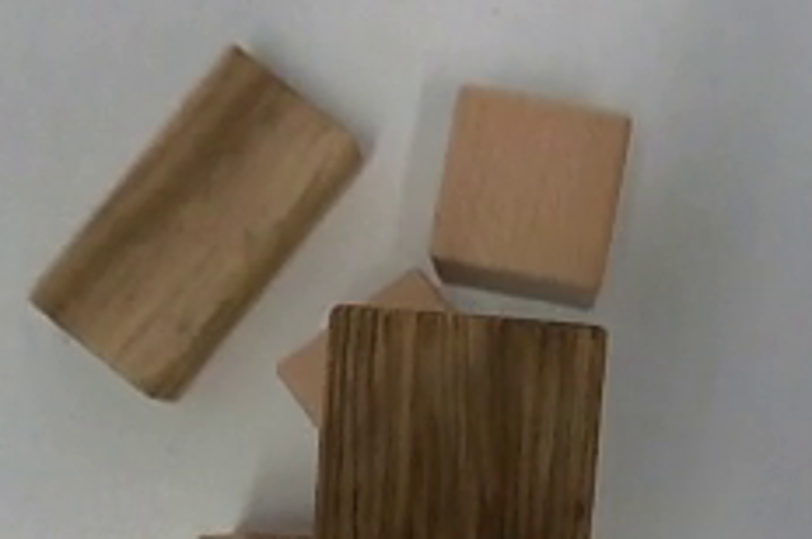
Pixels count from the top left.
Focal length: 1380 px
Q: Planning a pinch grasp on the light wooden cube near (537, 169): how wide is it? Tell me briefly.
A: Probably around 2.9 centimeters.
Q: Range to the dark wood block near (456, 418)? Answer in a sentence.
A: That's 14.6 centimeters.
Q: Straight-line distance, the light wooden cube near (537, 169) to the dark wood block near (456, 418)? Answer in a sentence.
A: They're about 9.5 centimeters apart.
